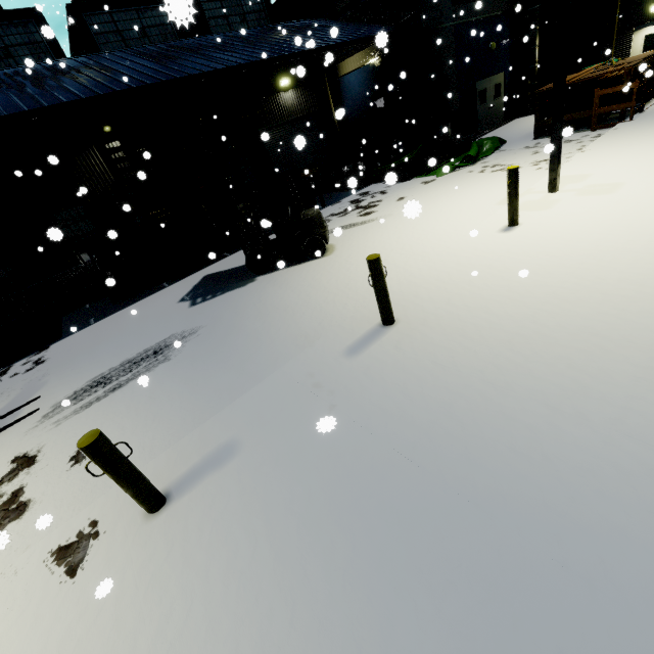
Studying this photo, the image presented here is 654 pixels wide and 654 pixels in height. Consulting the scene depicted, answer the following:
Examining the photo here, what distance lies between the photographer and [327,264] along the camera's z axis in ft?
28.7

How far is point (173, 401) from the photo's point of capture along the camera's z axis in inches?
216

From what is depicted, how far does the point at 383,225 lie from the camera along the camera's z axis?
10125 mm

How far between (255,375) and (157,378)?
7.47ft

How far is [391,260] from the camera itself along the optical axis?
7719 mm

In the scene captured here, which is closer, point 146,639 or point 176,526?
point 146,639

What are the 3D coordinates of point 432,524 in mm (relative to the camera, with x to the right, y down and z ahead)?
(858, 1604, 2652)

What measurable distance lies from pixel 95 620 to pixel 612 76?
21666mm

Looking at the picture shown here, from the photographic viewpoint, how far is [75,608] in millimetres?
2947

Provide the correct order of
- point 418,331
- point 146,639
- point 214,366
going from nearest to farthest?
point 146,639, point 418,331, point 214,366

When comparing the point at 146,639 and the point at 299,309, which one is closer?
the point at 146,639

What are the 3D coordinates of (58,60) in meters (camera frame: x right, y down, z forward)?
(-10.41, -10.33, 12.70)

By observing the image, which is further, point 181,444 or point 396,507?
point 181,444

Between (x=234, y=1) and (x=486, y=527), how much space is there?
87.0ft

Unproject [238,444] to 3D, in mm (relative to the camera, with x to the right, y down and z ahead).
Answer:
(-1085, 1437, 4016)

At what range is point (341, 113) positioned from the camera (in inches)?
245

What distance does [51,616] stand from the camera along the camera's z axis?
294cm

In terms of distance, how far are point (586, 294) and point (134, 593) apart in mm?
6124

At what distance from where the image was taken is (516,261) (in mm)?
5715

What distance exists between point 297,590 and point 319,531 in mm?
439

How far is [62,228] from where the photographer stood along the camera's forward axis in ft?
46.8

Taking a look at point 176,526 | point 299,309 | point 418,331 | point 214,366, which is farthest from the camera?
point 299,309

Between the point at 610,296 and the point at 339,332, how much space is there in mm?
3715
